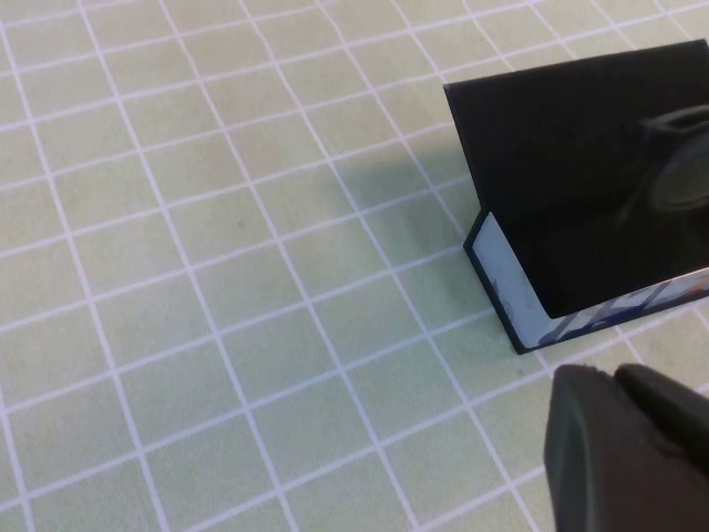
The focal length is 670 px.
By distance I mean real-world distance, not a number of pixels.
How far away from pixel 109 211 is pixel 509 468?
237mm

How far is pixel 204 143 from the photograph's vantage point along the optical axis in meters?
0.382

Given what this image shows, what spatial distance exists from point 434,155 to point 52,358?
0.231 meters

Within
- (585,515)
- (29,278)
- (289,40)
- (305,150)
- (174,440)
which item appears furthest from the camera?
(289,40)

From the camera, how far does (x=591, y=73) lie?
0.348 meters

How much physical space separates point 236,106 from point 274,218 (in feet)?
0.272

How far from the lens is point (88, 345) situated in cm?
31.5

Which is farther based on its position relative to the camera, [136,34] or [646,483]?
[136,34]

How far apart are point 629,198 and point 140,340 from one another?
0.246 m

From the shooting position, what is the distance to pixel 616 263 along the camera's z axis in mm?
316

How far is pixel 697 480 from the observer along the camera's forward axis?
0.248ft

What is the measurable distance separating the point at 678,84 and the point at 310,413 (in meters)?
0.255

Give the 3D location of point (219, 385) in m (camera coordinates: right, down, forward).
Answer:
(-0.061, 0.051, 0.312)

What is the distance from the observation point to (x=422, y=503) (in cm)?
29.4

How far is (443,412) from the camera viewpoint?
12.41 inches

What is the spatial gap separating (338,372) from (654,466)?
0.247m

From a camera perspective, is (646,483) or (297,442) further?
(297,442)

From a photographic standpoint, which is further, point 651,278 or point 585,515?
point 651,278

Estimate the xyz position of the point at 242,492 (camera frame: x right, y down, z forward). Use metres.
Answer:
(-0.047, 0.093, 0.289)

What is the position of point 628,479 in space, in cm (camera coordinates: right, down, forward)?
(3.1, 2.2, 7.4)

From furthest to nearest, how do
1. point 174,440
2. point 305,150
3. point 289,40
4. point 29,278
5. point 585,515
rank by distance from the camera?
point 289,40, point 305,150, point 29,278, point 174,440, point 585,515

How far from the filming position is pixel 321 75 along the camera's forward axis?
41.7cm

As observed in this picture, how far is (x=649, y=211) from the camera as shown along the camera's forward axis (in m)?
0.328
